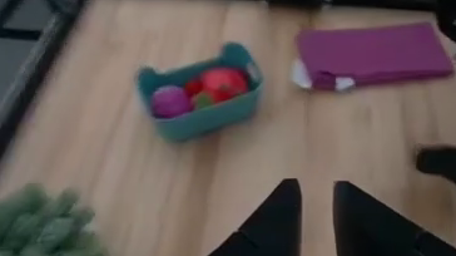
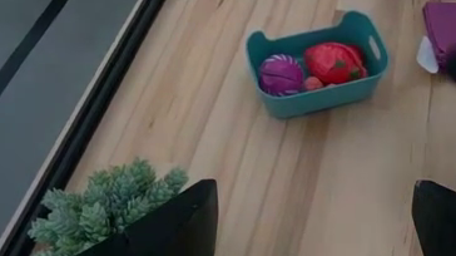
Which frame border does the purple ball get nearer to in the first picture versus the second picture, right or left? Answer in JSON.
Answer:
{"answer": "left"}
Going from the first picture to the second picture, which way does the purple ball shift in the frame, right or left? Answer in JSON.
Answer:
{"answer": "right"}
